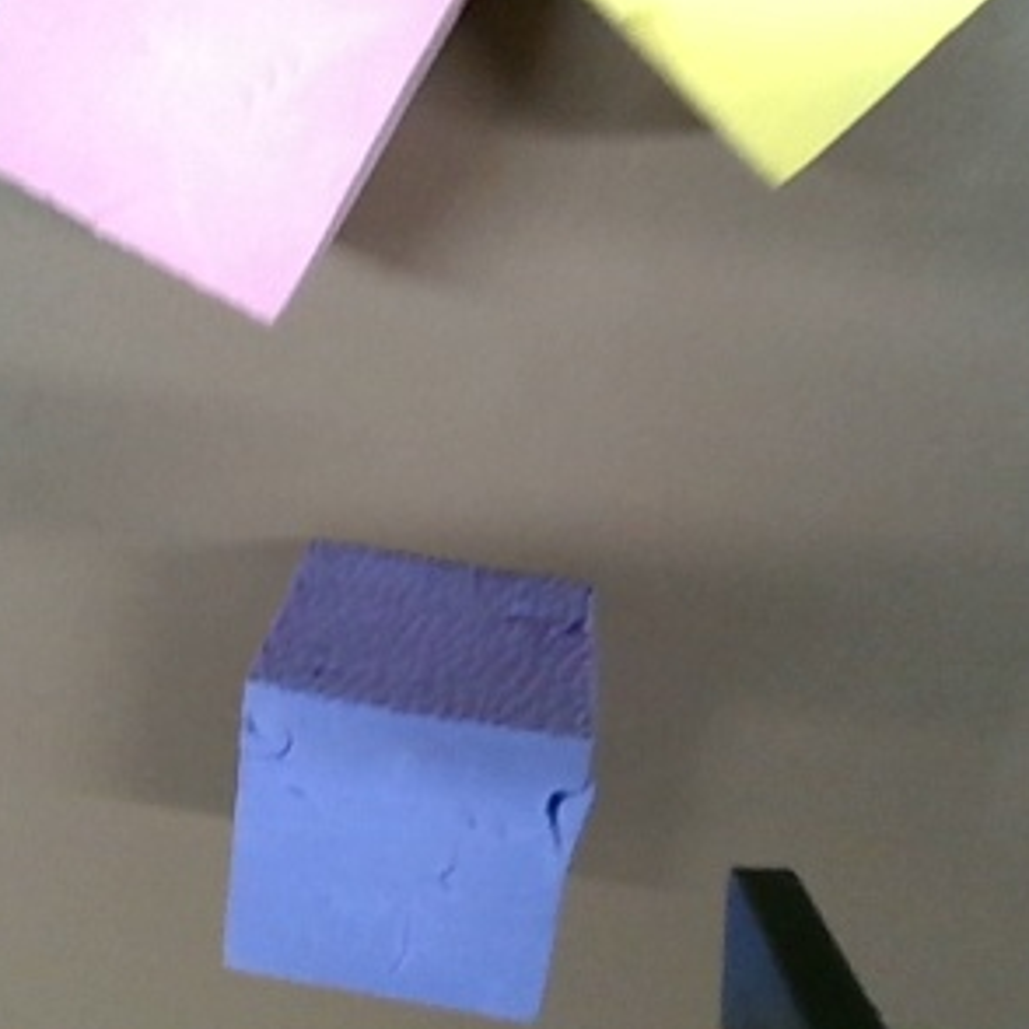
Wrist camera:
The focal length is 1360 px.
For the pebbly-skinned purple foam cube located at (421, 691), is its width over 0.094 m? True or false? false
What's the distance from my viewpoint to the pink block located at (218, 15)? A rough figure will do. 0.20 m
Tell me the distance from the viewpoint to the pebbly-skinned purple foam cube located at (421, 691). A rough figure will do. 0.24 m
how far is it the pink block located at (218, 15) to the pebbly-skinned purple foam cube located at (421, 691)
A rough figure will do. 0.12 m
